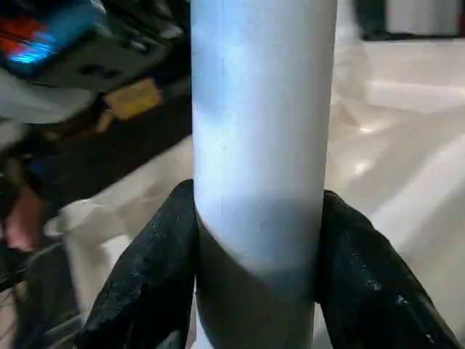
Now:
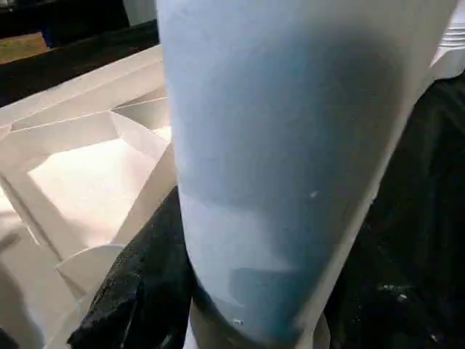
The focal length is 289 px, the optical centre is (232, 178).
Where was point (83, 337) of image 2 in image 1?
on the gripper
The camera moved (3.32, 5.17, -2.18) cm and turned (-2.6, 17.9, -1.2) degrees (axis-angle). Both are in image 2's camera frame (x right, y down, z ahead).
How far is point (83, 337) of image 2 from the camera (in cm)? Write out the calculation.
In image 1: it moves with the camera, so can't triangulate
Depth by eye ≈ 5.2 cm
